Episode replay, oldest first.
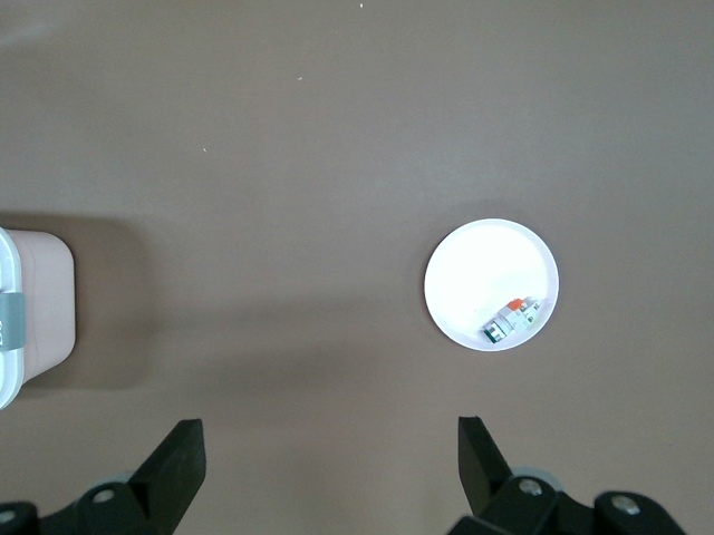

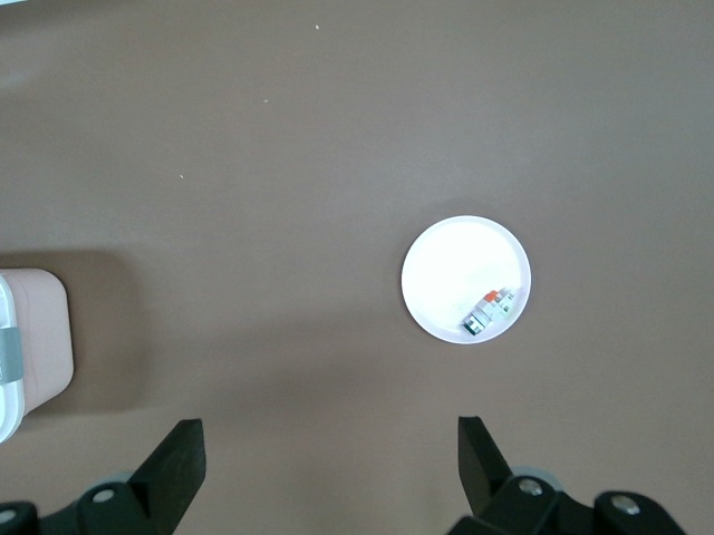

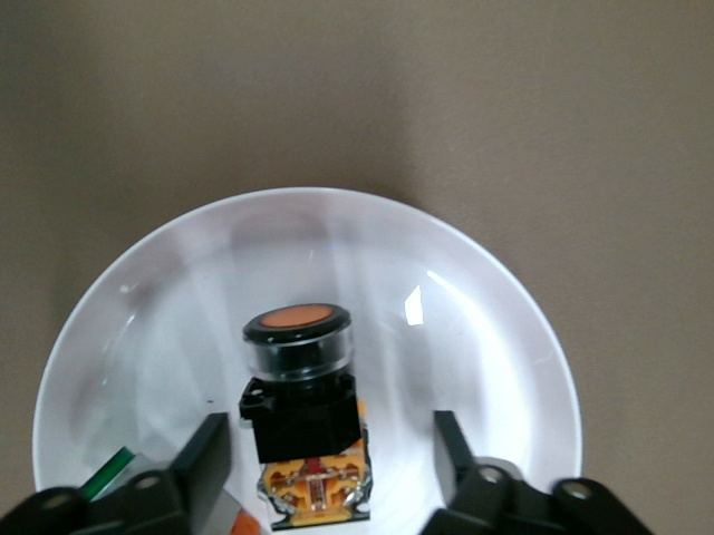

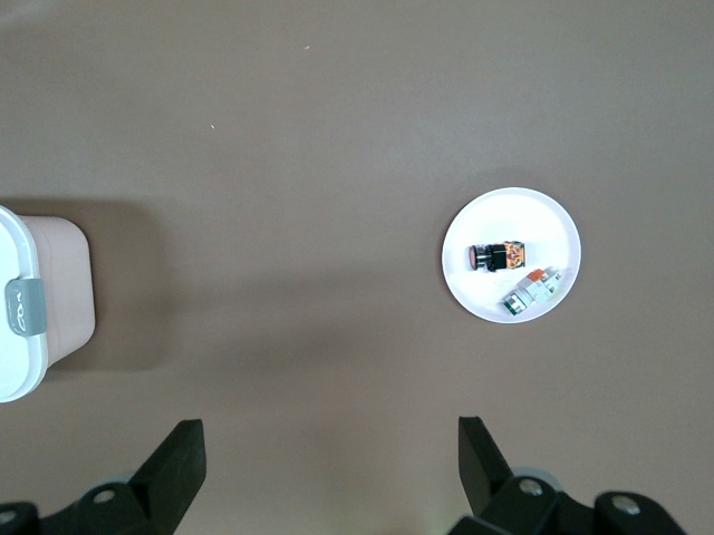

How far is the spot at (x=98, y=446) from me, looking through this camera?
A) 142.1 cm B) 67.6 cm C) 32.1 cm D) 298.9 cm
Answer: B)
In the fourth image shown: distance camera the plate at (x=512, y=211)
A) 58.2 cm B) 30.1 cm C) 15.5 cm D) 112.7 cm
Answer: A)
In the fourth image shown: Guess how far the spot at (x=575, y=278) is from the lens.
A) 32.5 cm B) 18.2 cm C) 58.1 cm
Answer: C)
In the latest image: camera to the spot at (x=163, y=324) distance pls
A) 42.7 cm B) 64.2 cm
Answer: B)
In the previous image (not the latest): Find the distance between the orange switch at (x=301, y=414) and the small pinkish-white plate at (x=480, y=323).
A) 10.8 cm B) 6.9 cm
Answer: B)
